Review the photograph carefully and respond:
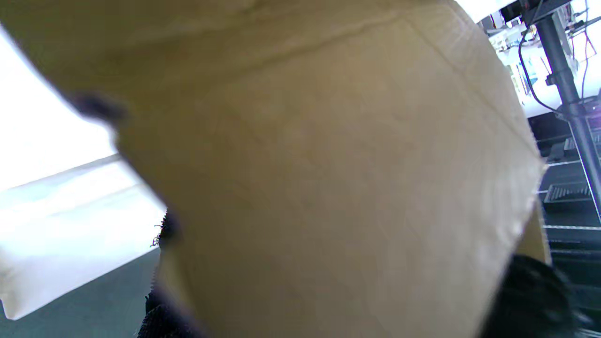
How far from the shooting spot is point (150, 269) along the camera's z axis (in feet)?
1.743

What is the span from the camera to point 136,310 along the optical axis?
19.66 inches

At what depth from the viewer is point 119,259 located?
19.68 inches

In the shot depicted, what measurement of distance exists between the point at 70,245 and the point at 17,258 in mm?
70

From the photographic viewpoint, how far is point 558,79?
0.615 meters

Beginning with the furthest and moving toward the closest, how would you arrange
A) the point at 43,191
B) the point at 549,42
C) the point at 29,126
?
the point at 549,42 → the point at 43,191 → the point at 29,126

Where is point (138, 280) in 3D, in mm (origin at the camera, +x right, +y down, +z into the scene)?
(-314, 217, 514)

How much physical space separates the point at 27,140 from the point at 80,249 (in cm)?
38.6

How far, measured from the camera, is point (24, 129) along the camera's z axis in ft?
0.546

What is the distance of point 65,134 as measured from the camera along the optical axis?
0.666ft

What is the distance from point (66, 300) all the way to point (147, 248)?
145 mm

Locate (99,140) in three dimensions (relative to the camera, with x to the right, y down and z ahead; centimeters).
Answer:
(-18.9, -3.2, 24.8)

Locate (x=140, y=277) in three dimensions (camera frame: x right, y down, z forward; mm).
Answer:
(-312, 213, 516)

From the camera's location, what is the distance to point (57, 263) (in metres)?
0.443

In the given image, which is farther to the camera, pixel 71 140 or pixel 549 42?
pixel 549 42

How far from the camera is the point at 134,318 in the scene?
1.616 feet

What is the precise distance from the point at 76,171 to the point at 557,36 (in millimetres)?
1075

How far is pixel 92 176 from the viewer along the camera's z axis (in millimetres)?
484

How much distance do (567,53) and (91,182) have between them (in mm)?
1092

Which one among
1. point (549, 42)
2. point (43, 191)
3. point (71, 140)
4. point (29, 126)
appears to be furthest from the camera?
point (549, 42)

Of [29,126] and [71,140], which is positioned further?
[71,140]
